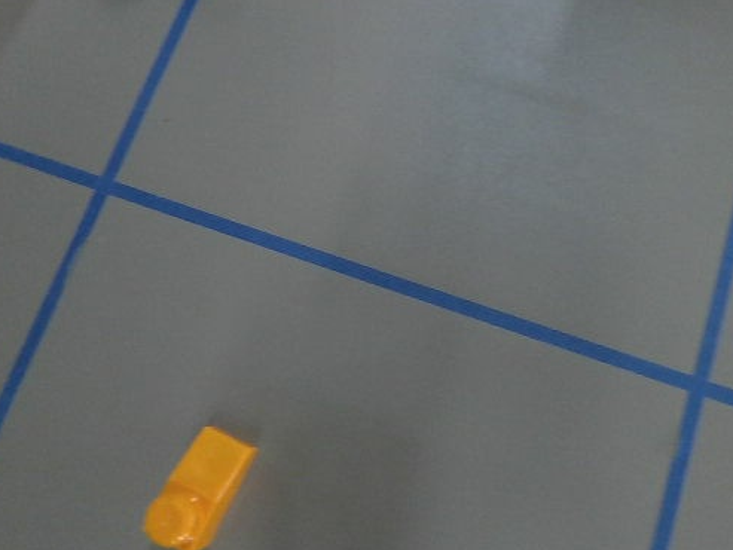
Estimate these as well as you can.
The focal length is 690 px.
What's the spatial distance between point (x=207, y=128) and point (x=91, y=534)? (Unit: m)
~0.266 m
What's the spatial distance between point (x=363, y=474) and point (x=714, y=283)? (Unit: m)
~0.250 m
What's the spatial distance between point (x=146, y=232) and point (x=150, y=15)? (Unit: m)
~0.160 m
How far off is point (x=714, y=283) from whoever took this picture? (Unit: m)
~0.429 m
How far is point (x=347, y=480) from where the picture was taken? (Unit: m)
~0.415 m
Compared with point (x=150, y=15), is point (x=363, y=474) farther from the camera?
no
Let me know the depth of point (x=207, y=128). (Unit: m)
~0.469 m
